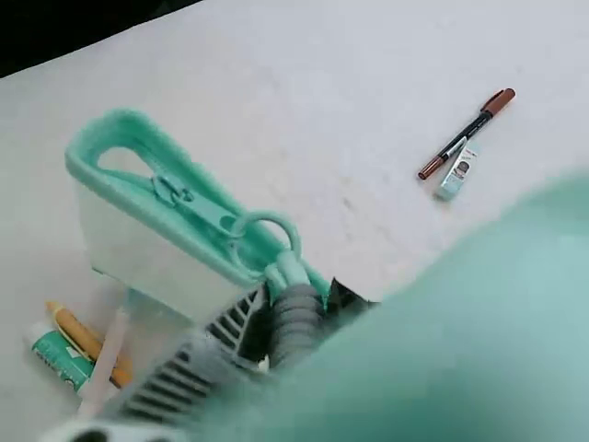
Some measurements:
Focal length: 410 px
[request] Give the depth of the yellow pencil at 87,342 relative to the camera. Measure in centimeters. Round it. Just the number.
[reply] 32
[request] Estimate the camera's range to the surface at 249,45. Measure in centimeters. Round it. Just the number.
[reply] 45
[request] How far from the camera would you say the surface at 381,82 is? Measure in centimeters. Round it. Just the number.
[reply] 44
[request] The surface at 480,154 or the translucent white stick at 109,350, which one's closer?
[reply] translucent white stick at 109,350
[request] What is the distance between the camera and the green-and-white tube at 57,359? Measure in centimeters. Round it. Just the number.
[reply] 30
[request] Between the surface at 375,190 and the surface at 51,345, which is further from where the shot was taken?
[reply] surface at 375,190
